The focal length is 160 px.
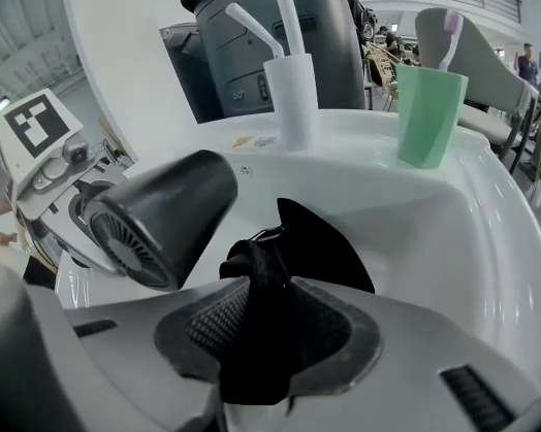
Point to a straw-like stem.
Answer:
(292, 34)

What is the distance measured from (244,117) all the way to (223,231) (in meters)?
0.254

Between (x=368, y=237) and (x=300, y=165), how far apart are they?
5.15 inches

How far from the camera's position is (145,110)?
32.2 cm

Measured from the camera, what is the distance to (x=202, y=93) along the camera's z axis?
2.065 feet

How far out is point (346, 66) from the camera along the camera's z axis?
307mm

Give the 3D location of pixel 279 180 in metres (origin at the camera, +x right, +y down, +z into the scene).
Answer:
(0.013, -0.052, 0.227)

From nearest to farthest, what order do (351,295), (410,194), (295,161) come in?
(351,295) < (410,194) < (295,161)

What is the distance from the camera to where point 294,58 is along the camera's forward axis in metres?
0.111

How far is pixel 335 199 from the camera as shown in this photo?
0.189 meters

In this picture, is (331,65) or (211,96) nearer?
(331,65)

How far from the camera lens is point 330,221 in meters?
0.212

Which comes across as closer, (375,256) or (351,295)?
(351,295)

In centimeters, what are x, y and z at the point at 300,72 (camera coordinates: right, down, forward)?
(3.3, -14.8, 12.2)

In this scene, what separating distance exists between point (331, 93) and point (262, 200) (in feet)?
1.326

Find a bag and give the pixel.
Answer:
[257, 285]

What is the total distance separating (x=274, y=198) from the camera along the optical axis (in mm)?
255

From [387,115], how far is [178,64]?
37.44 inches

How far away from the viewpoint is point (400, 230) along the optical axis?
0.155 m
